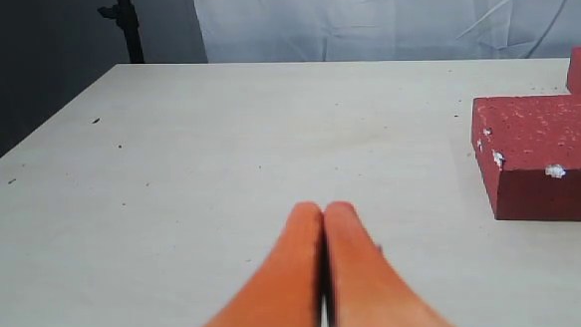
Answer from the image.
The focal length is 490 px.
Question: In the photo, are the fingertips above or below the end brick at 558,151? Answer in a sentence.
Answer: In the photo, the fingertips are below the end brick at 558,151.

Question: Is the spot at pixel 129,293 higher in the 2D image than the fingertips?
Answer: No.

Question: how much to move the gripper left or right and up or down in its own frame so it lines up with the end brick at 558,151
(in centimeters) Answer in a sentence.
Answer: It's 19.0 cm to the right and 9.7 cm down in the gripper's frame.

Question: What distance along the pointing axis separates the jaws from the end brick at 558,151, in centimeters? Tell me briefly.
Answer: 25.6 cm from the fingertips.

